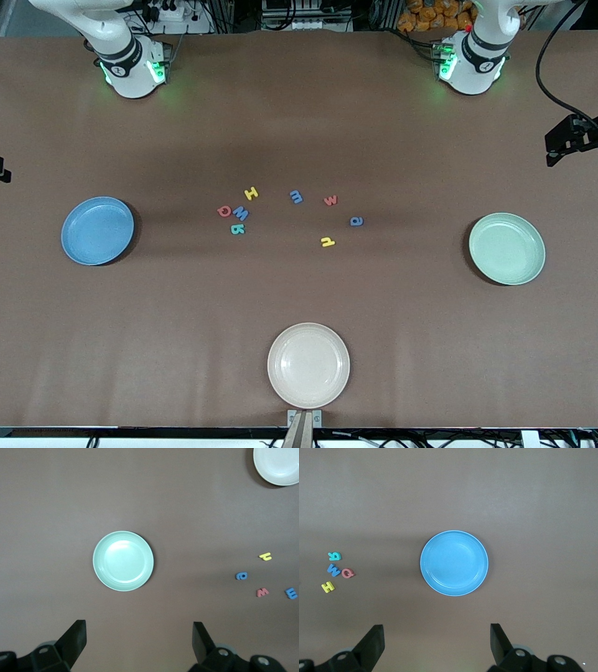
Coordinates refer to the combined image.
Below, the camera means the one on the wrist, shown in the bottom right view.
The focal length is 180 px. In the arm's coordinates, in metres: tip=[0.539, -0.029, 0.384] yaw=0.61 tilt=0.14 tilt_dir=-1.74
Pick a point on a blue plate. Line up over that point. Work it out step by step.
Blue plate: at (454, 563)
Spot straight below the gripper: (457, 553)
Error right in the image ≈ -0.007 m
Error up in the image ≈ -0.031 m
Image right, in the arm's axes = (cos(yaw), sin(yaw)) = (cos(0.61), sin(0.61)) = (0.820, 0.573)
Image up, in the arm's axes = (-sin(yaw), cos(yaw)) = (-0.573, 0.820)
Move = error right * image right + error up * image up = -0.007 * (0.820, 0.573) + (-0.031) * (-0.573, 0.820) = (0.012, -0.029) m
Goal = tip + move = (0.539, -0.029) + (0.012, -0.029) = (0.551, -0.058) m
Distance to move = sqrt(0.012^2 + (-0.029)^2) = 0.031 m
Lined up already (within 0.02 m)? 0.031 >= 0.02, so no
